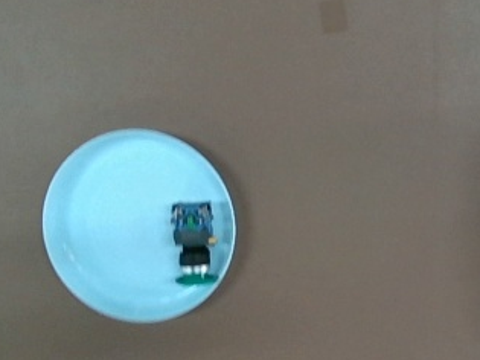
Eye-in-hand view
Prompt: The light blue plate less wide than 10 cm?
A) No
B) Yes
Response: A

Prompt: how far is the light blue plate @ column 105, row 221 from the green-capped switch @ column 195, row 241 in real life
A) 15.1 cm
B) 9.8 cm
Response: B

